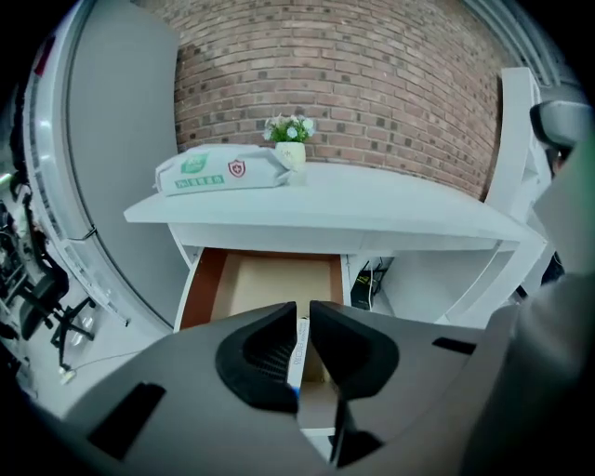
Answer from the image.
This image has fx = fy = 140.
(1) Is the drawer set back farther from the camera than pixel (309, 158)? Reply YES or NO. It may not be in the frame, in which case answer "absent".
Solution: NO
